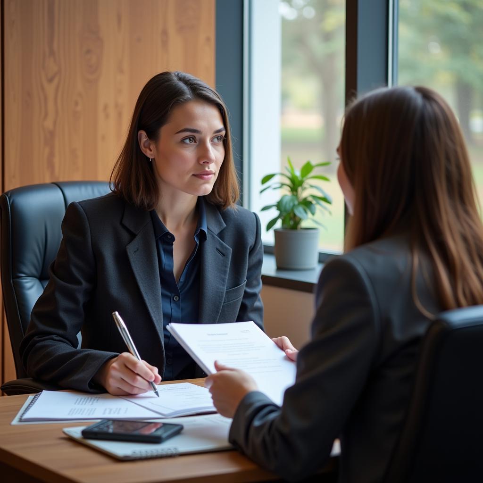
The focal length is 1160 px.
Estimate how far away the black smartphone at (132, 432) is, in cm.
180.0
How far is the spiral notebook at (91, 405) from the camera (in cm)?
193.1
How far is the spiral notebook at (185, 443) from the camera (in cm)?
178.2
